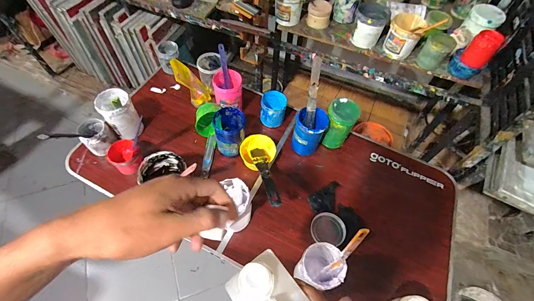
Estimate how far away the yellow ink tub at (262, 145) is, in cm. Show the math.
Endpoints: (239, 151), (276, 151)
Physical size ≈ 12.1 cm
Apparent size = 276 - 239 = 37 px
Focal length ≈ 270 px
Depth = focal length · physical size / apparent size = 270 · 12.1 / 37 = 88.3 cm
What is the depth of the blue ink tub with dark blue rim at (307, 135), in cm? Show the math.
Endpoints: (305, 107), (305, 156)
Physical size ≈ 16.3 cm
Apparent size = 156 - 107 = 49 px
Depth = focal length · physical size / apparent size = 270 · 16.3 / 49 = 89.8 cm
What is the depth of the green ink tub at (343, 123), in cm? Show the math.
Endpoints: (351, 99), (322, 145)
Physical size ≈ 18.2 cm
Apparent size = √((351 - 322)² + (145 - 99)²) = 54 px
Depth = focal length · physical size / apparent size = 270 · 18.2 / 54 = 91.0 cm
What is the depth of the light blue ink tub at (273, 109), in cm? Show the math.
Endpoints: (273, 90), (273, 128)
Physical size ≈ 13.6 cm
Apparent size = 128 - 90 = 38 px
Depth = focal length · physical size / apparent size = 270 · 13.6 / 38 = 96.6 cm
